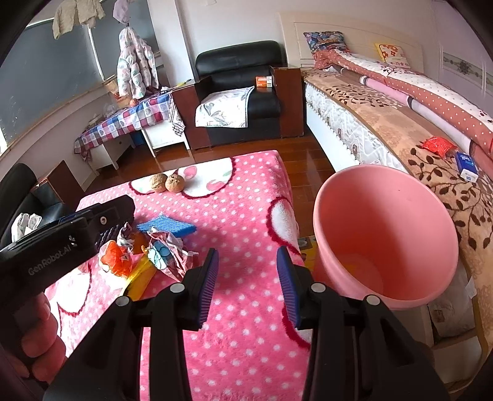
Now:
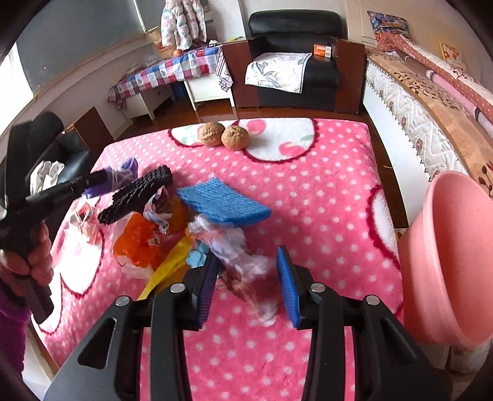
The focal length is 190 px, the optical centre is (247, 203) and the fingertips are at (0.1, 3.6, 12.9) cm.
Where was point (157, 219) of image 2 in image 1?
[126, 243]
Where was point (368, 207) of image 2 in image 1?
[267, 214]
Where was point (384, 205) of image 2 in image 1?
[281, 210]
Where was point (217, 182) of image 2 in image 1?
[164, 217]
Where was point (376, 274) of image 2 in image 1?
[275, 259]
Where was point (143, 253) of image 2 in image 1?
[119, 266]
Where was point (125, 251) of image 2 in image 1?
[107, 263]
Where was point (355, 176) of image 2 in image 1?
[260, 195]
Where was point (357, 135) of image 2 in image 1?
[267, 162]
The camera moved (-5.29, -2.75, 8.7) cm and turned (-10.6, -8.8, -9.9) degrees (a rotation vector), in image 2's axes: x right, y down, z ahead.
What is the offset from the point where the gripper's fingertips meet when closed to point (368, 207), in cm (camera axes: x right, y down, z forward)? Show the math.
Match in image 1: (267, 214)
Lens distortion: too large to triangulate
Depth ≈ 16.3 cm
Right of the camera ≈ 12.1 cm
Down from the camera ≈ 0.4 cm
From the fingertips = (right, down, depth) - fingertips = (12.1, 0.4, 16.3) - (0.1, 3.6, 12.9) = (12.0, -3.2, 3.4) cm
Would the fingertips close on that exact spot? no
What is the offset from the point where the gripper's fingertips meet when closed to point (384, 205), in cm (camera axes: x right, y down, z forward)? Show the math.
Match in image 1: (281, 210)
Lens distortion: too large to triangulate
Depth ≈ 15.8 cm
Right of the camera ≈ 14.0 cm
Down from the camera ≈ 0.2 cm
From the fingertips = (right, down, depth) - fingertips = (14.0, 0.2, 15.8) - (0.1, 3.6, 12.9) = (13.9, -3.4, 2.9) cm
Would the fingertips close on that exact spot? no
